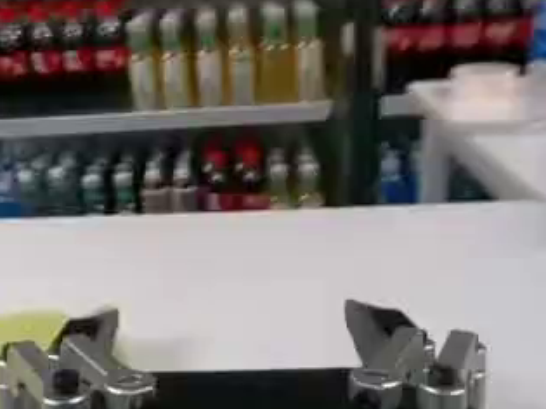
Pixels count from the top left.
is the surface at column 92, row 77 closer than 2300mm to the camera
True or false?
true
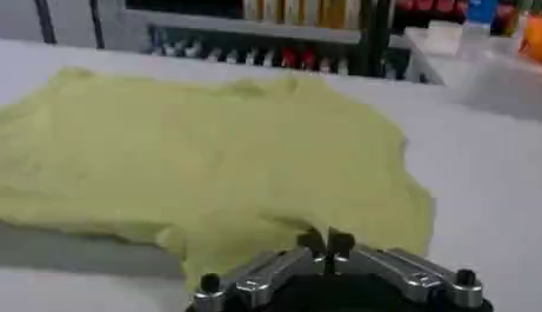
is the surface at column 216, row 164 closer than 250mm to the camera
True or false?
false
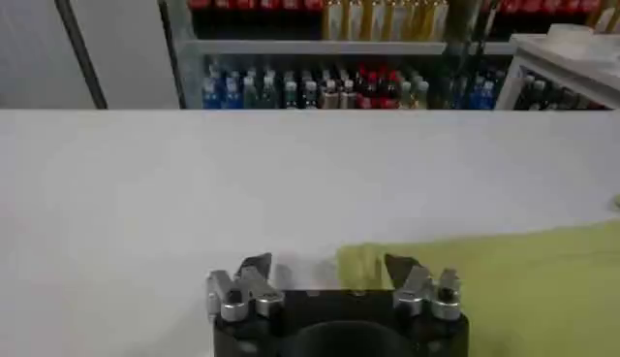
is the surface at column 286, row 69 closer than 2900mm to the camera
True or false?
true
